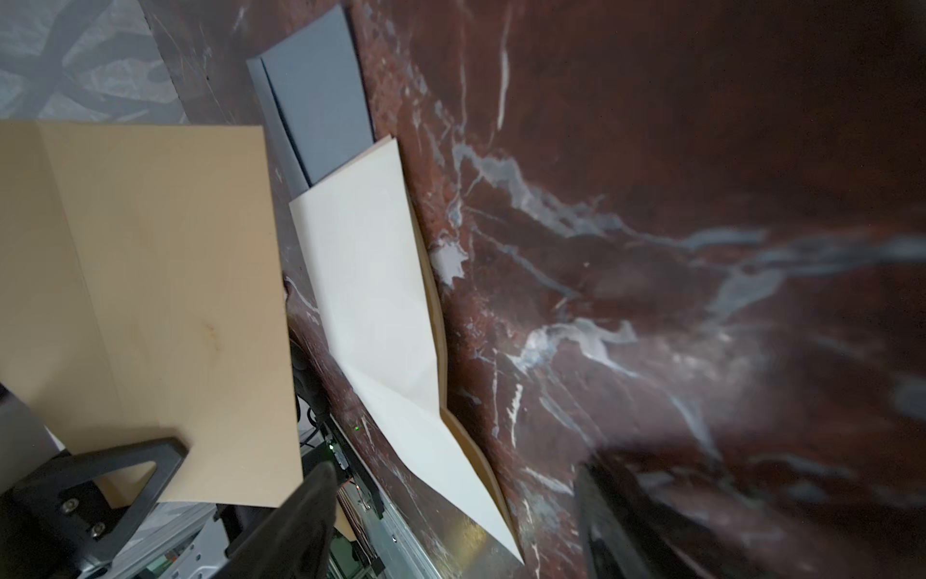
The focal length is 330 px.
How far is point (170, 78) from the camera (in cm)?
46.6
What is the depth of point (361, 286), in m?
0.164
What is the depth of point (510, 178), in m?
0.077
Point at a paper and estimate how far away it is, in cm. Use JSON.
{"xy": [146, 340], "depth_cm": 18.8}
